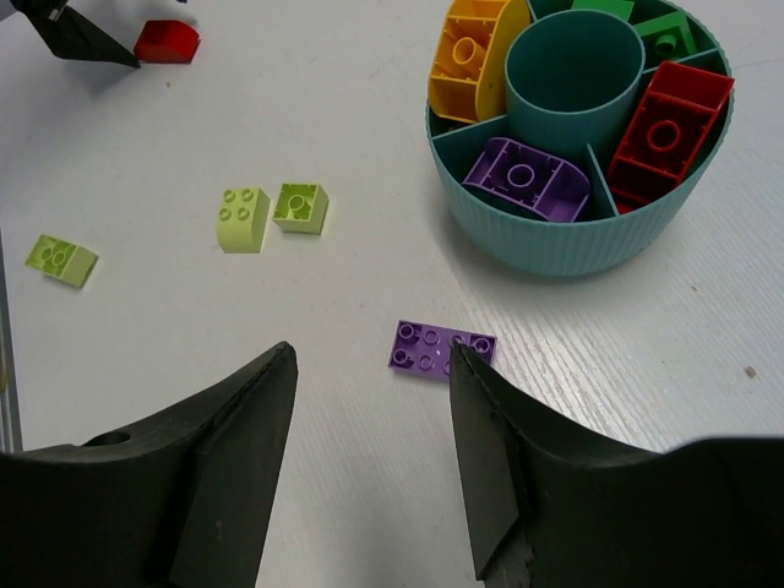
What lateral offset do the fingertips have to make up to be aligned with the central cup in mm? Answer: 102 mm to the right.
What lateral correction lines the TCP up with the round teal bowl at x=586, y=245 in mm? Answer: 103 mm to the right.
Along the gripper's forward direction, how far do the fingertips have left to the round teal bowl in mm? Answer: ~93 mm.
